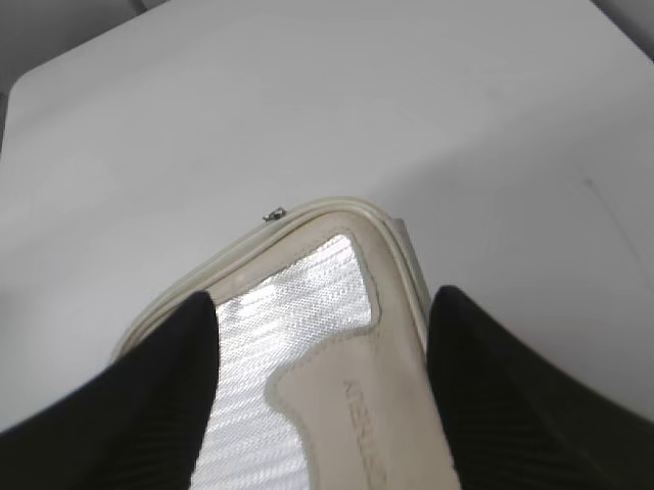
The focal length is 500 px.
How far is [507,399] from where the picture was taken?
0.076 meters

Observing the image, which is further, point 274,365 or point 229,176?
point 229,176

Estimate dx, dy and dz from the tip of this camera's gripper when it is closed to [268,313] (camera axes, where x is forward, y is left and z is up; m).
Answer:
(0.210, 0.039, -0.033)

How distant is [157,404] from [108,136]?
0.522 meters

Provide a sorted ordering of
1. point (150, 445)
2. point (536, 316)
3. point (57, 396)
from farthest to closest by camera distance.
1. point (57, 396)
2. point (536, 316)
3. point (150, 445)

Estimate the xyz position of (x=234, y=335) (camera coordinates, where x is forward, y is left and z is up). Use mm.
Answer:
(335, 63, -73)

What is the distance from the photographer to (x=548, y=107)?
35.1 centimetres

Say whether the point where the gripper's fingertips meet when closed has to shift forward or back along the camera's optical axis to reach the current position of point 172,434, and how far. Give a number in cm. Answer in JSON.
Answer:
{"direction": "back", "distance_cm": 3.1}

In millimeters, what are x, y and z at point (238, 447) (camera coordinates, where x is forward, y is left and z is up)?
(298, 54, -131)

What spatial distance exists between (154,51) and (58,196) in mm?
201

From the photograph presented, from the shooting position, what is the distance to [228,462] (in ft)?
0.972

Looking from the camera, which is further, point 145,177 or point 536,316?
point 145,177

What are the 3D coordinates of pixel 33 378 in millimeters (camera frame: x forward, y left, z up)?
(413, 242, -124)

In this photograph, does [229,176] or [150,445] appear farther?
[229,176]

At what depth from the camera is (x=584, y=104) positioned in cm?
34.1

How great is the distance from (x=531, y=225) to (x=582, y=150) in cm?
6.2

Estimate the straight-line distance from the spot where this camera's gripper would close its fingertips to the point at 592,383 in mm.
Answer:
203

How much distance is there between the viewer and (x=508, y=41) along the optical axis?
39.3 cm

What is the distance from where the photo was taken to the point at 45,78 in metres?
0.664

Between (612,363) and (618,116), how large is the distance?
16.2 cm

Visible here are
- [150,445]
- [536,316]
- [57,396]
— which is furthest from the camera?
[57,396]

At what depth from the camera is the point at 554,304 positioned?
287 mm

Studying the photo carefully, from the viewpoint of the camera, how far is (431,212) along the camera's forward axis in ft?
1.133

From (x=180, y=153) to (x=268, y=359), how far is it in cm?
24.9

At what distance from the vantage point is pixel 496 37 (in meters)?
0.399

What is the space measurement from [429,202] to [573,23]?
6.97 inches

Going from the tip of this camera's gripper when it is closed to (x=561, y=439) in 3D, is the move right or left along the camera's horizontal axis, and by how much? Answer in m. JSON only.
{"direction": "right", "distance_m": 0.030}
